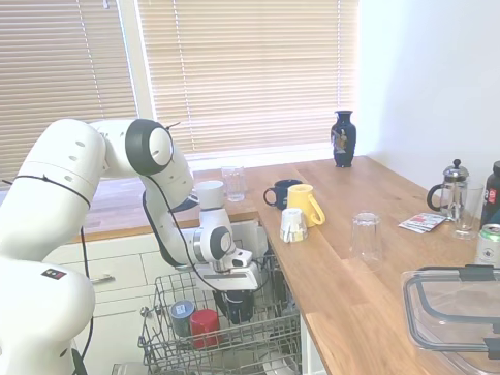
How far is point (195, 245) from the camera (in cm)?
104.4
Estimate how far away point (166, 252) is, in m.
1.056
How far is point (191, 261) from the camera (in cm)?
107.2
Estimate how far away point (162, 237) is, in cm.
102.7
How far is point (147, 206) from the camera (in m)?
0.950
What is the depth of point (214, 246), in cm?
104.1
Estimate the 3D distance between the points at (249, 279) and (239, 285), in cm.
4.2
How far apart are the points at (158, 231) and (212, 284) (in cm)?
27.7
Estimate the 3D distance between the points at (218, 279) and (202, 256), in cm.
17.0
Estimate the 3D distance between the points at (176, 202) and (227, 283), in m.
0.369
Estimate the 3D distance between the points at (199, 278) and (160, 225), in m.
0.277
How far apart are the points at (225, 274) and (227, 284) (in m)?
0.033
